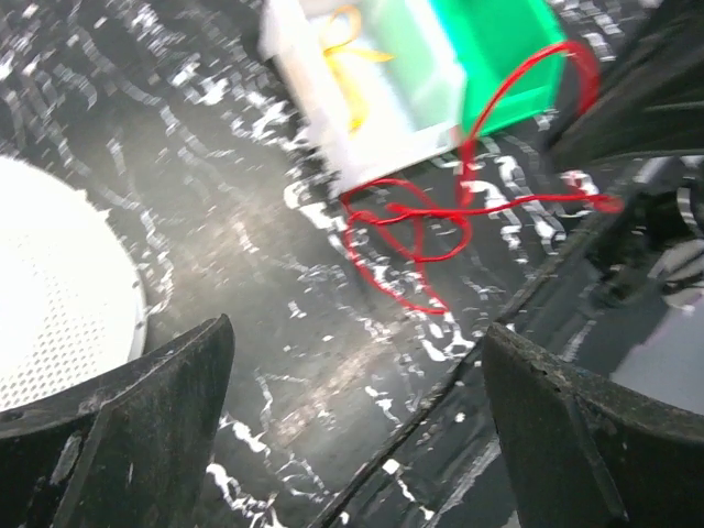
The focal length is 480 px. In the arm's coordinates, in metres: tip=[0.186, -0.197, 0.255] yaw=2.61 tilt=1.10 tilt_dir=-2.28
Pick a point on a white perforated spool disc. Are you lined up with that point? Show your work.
White perforated spool disc: at (8, 239)
Going straight down, the gripper lands at: (255, 345)
Gap right in the image ≈ -0.155 m
Gap up in the image ≈ 0.058 m
Image right, in the arm's axes = (cos(yaw), sin(yaw)) = (cos(2.61), sin(2.61)) = (-0.862, 0.507)
Image up, in the arm's axes = (-sin(yaw), cos(yaw)) = (-0.507, -0.862)
Move = gap right × image right + gap up × image up = -0.155 × (-0.862, 0.507) + 0.058 × (-0.507, -0.862) = (0.104, -0.129) m
Target = tip + move = (0.186, -0.197) + (0.104, -0.129) = (0.290, -0.326) m
Distance to move = √(0.104² + (-0.129)²) = 0.166 m
Lined up (within 0.02 m)? 0.166 ≥ 0.02, so no
